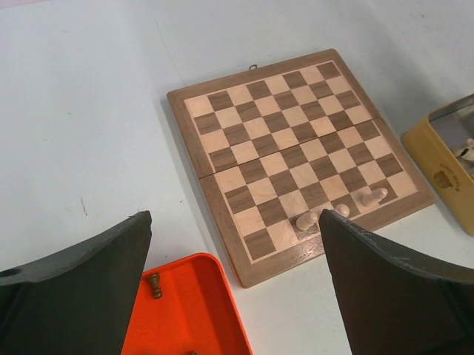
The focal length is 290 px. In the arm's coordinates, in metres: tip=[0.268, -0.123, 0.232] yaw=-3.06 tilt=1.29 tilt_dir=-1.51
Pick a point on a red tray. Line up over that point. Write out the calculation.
Red tray: at (195, 317)
Where the gripper would land: (223, 266)
Offset right in the image ≈ -0.031 m
Offset up in the image ≈ -0.056 m
Image right, in the arm's axes = (cos(yaw), sin(yaw)) = (cos(-3.06), sin(-3.06)) = (-0.997, -0.082)
Image up, in the arm's axes = (-sin(yaw), cos(yaw)) = (0.082, -0.997)
Move = offset right × image right + offset up × image up = -0.031 × (-0.997, -0.082) + (-0.056) × (0.082, -0.997) = (0.026, 0.058) m
New position = tip + move = (0.268, -0.123) + (0.026, 0.058) = (0.294, -0.065) m
Distance to move = √(0.026² + 0.058²) = 0.064 m
Lined up already (within 0.02 m)? 0.064 ≥ 0.02, so no
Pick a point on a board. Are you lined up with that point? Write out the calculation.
Board: at (286, 138)
Where the gripper would land: (223, 266)
Offset right in the image ≈ 0.084 m
Offset up in the image ≈ 0.169 m
Image right, in the arm's axes = (cos(yaw), sin(yaw)) = (cos(-3.06), sin(-3.06)) = (-0.997, -0.082)
Image up, in the arm's axes = (-sin(yaw), cos(yaw)) = (0.082, -0.997)
Move = offset right × image right + offset up × image up = 0.084 × (-0.997, -0.082) + 0.169 × (0.082, -0.997) = (-0.070, -0.175) m
New position = tip + move = (0.268, -0.123) + (-0.070, -0.175) = (0.198, -0.298) m
Distance to move = √((-0.070)² + (-0.175)²) = 0.188 m
Lined up (within 0.02 m)? 0.188 ≥ 0.02, so no
